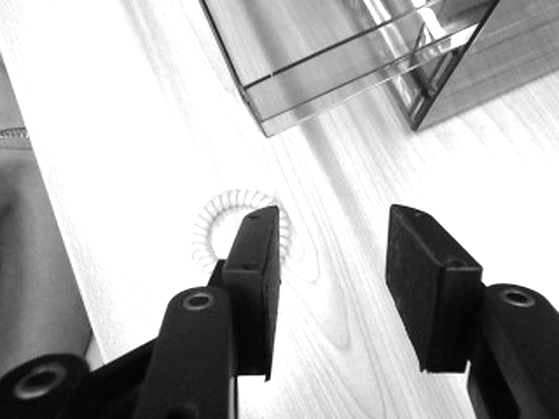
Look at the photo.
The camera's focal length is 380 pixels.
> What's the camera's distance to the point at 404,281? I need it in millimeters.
about 88 millimetres
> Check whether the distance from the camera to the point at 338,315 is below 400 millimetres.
yes
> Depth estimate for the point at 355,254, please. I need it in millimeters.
about 199 millimetres
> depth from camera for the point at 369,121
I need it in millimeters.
about 212 millimetres
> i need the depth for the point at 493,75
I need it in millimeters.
about 171 millimetres
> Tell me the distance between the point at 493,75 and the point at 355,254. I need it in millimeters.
about 109 millimetres
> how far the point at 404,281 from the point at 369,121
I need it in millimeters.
about 143 millimetres
